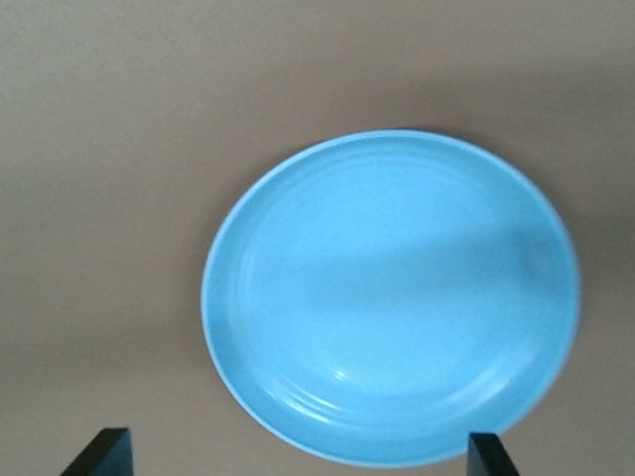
Prompt: Which has more distance from the camera: pixel <402, 444> or pixel <563, 93>? Answer in a sentence.
Response: Comparing how far pixel <563, 93> and pixel <402, 444> are from the camera, the farther is pixel <402, 444>.

Prompt: How much distance separates the camera from pixel <44, 336>? Tell me briefly.
Response: Pixel <44, 336> has a depth from the camera of 0.340 meters.

Prompt: Pixel <629, 96> — depth? Tell me briefly.
Response: Looking through the camera, pixel <629, 96> is about 0.278 meters away.

Prompt: What's the camera depth reading for pixel <357, 103>? Answer in a sentence.
Response: From where the picture was taken, pixel <357, 103> is about 0.286 meters away.

Prompt: Along the viewing direction, how far away is pixel <308, 252>? Tell me briefly.
Response: From the lens, pixel <308, 252> is about 0.310 meters away.

Prompt: What depth does the camera see pixel <289, 195> at? Answer in a sentence.
Response: The distance between the camera and pixel <289, 195> comes out to 0.298 meters.

